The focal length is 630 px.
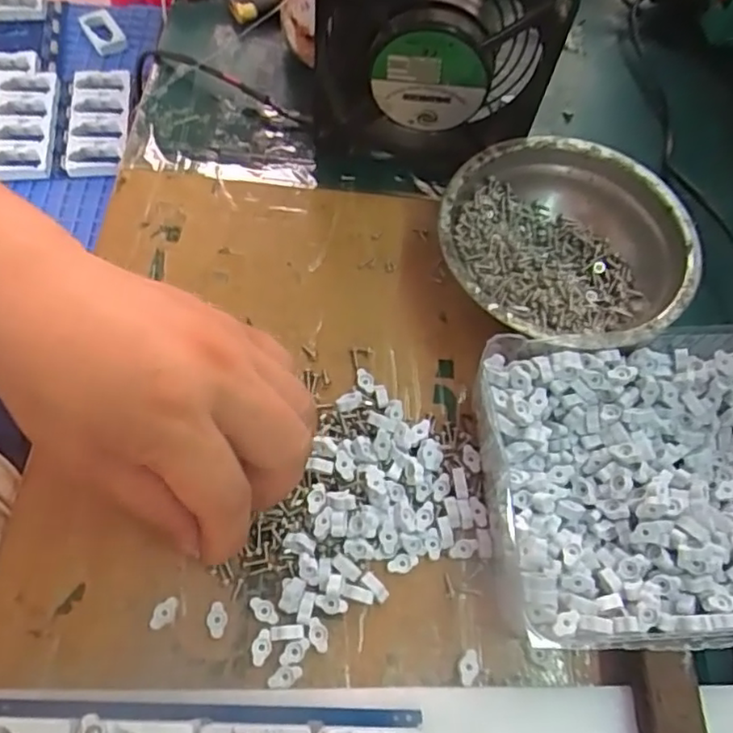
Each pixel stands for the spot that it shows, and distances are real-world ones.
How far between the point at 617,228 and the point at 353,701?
0.887ft

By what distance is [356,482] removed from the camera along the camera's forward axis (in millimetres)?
278

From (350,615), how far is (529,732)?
8.1 centimetres

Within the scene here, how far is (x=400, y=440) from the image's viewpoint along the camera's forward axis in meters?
0.287

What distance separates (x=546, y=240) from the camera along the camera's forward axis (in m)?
0.353

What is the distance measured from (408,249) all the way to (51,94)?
0.649 metres

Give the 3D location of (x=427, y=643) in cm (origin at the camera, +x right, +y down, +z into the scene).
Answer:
(2.5, 11.5, 26.1)

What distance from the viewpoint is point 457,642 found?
0.859 ft

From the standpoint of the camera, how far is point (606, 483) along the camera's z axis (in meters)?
0.270

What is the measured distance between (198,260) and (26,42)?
2.311ft

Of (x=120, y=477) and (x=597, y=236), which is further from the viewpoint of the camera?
(x=597, y=236)

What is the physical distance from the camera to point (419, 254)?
34.7cm

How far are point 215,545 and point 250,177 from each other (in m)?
0.220

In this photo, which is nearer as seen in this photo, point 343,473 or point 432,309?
point 343,473

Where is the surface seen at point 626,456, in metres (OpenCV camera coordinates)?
(0.111, 0.038, 0.267)

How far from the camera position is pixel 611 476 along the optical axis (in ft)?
0.886

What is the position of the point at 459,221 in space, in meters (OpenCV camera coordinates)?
(0.047, -0.074, 0.319)

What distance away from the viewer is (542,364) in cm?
27.7

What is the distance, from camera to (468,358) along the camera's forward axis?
1.036 ft

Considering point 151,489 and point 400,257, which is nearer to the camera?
point 151,489

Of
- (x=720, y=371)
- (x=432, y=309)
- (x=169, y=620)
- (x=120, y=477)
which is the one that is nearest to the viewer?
(x=120, y=477)

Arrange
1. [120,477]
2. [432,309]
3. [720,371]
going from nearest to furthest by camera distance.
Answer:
[120,477]
[720,371]
[432,309]

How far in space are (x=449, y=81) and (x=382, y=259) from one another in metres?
0.096
